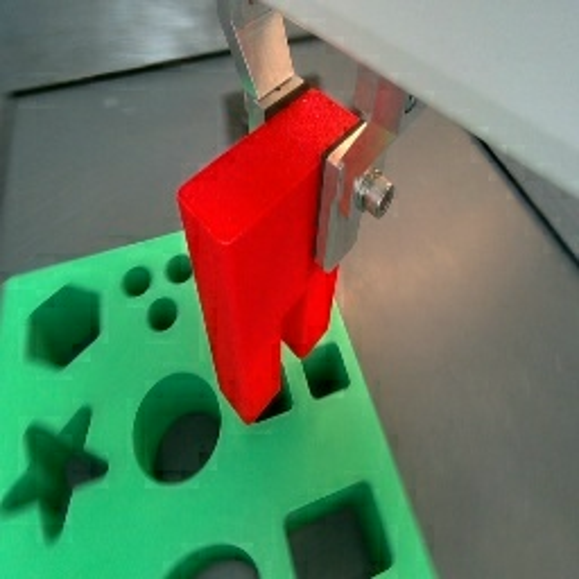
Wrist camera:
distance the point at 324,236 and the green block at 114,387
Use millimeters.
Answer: 164
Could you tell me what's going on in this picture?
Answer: A metal gripper is holding a red two-pronged block over a green board with variously shaped holes, on a grey surface.
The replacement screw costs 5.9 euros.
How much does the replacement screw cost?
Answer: 5.9 euros
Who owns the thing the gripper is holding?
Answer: I can't tell who owns it from the photo.
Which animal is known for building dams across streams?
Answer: The beaver
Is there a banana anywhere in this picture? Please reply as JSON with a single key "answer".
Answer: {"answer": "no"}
